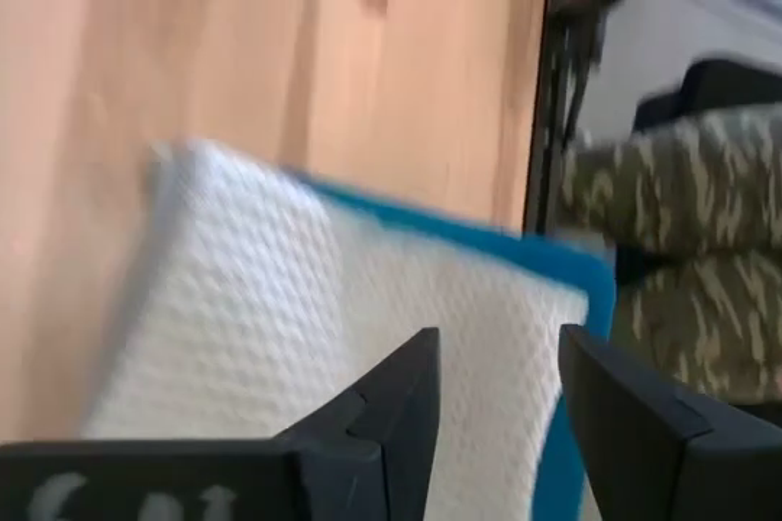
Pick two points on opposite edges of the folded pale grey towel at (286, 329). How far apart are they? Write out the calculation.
True span ≈ 16.7 cm
Opposite edges: (132, 286), (555, 404)
Span in pixels = sqrt((555 - 132)^2 + (404 - 286)^2) = 439 px
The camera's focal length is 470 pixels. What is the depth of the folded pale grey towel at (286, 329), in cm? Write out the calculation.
Depth = focal length * true span / span in pixels = 470 * 16.7 / 439 = 17.9 cm
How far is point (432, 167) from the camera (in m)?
0.27
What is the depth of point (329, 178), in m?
0.25
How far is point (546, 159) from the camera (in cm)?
29.4
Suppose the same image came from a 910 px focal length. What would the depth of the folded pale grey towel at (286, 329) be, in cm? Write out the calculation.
Depth = focal length * true span / span in pixels = 910 * 16.7 / 439 = 34.6 cm
